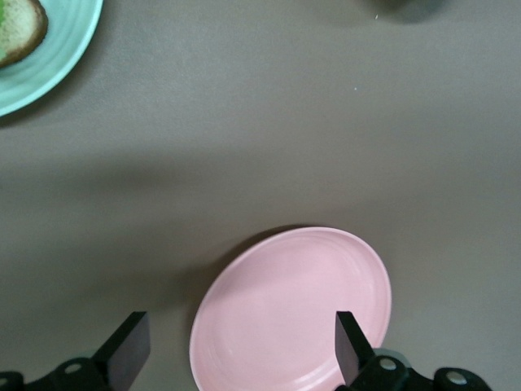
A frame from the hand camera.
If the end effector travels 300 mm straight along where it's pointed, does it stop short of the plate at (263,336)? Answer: no
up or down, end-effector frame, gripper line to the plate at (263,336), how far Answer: The plate at (263,336) is 78 mm down.
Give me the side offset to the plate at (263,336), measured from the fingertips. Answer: It's 10 mm right.
